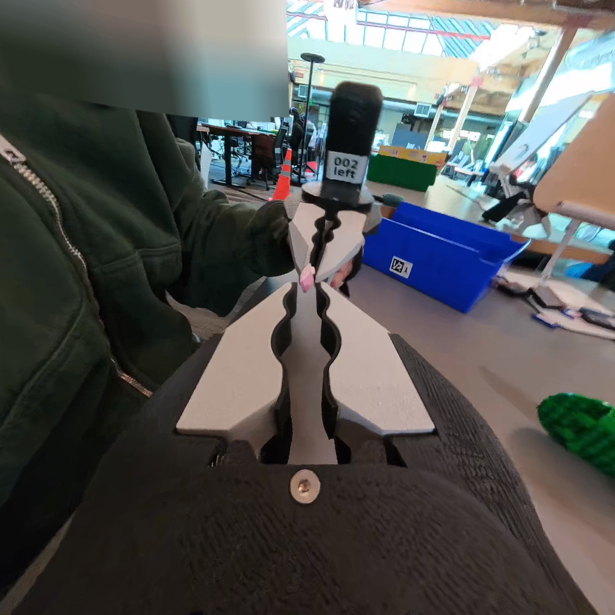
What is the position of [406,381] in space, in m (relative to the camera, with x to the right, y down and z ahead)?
(0.030, 0.022, 0.077)

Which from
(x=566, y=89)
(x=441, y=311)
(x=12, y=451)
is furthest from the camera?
(x=566, y=89)

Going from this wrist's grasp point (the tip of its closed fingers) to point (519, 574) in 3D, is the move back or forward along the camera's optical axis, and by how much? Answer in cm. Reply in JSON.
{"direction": "back", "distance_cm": 11.3}

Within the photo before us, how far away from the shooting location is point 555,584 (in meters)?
0.042

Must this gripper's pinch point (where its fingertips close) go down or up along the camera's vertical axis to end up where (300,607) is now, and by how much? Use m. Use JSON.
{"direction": "down", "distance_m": 0.057}

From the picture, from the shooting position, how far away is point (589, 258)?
640mm

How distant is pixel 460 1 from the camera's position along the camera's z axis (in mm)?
4139

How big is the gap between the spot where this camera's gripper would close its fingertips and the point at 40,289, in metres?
0.156

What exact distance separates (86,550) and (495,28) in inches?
308.36

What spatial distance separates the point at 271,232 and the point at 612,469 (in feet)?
1.312

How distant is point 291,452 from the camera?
0.206 m

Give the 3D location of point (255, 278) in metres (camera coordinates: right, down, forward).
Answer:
(-0.075, -0.042, 0.372)

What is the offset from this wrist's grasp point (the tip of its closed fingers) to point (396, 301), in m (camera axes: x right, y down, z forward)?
(0.149, 0.004, 0.279)

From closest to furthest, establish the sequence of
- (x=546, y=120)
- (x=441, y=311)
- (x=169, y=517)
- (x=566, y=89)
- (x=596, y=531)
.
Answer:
1. (x=169, y=517)
2. (x=596, y=531)
3. (x=441, y=311)
4. (x=546, y=120)
5. (x=566, y=89)

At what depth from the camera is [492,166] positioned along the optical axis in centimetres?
91.0

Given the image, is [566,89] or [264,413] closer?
[264,413]

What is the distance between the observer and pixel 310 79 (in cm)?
413.1

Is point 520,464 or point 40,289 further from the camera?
point 520,464

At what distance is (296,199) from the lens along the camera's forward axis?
0.800ft

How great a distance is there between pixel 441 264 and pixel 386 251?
103 mm

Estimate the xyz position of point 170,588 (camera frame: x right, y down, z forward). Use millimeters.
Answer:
(-21, 42, 39)

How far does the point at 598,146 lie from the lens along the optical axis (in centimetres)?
47.5

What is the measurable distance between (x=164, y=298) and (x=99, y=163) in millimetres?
151

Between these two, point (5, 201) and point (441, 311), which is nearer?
point (5, 201)

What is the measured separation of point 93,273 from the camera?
0.650ft

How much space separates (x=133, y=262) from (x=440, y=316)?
1.359 ft

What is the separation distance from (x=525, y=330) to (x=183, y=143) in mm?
567
